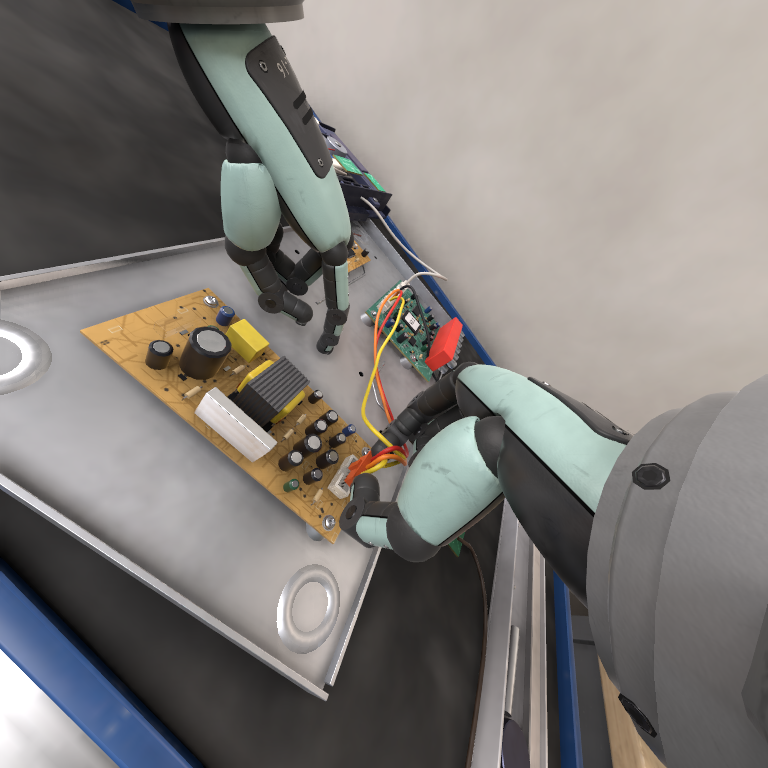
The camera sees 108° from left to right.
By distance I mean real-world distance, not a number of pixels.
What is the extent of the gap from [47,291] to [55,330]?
0.062 feet

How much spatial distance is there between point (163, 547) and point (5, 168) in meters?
0.185

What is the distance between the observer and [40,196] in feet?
0.428

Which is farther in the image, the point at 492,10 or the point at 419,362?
the point at 492,10

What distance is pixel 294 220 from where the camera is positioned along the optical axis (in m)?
0.125

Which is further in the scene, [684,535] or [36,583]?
[36,583]

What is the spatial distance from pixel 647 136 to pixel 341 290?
399 mm

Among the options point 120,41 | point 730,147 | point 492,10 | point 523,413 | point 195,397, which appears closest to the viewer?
point 523,413

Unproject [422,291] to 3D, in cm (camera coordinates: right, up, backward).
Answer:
(5.1, 12.4, -36.8)

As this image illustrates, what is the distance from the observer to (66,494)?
3.66 inches

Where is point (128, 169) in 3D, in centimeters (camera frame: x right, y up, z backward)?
(-15.6, 13.1, -16.8)

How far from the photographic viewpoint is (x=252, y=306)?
0.589ft

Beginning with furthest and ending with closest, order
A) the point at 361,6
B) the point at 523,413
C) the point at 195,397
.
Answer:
the point at 361,6 > the point at 195,397 > the point at 523,413

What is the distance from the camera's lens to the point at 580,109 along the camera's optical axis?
0.309m

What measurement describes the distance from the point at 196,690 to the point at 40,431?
0.105 metres

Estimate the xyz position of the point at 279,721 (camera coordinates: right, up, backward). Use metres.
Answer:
(-0.040, -0.129, -0.106)

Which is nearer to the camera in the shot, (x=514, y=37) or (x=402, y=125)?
(x=514, y=37)

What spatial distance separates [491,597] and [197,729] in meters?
0.195

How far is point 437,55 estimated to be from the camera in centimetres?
34.3

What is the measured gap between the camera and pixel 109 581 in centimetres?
9.3

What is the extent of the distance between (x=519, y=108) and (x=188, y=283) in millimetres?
424

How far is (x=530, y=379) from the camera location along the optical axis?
0.088 m

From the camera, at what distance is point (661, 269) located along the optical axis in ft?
1.097
